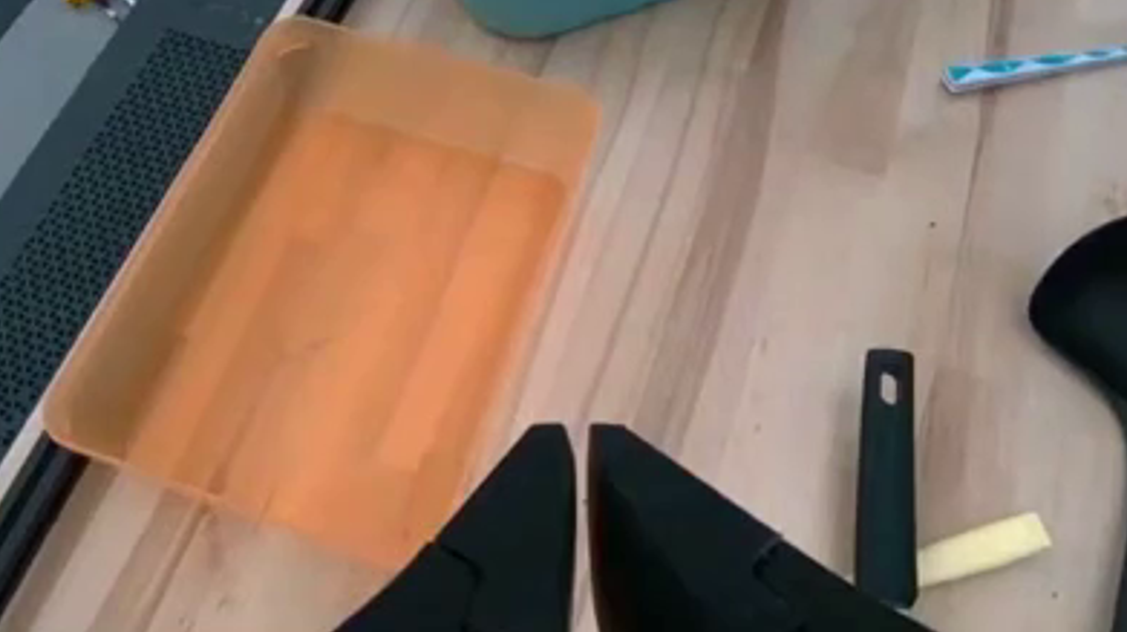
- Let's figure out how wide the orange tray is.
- 19.5 cm
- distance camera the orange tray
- 48.6 cm
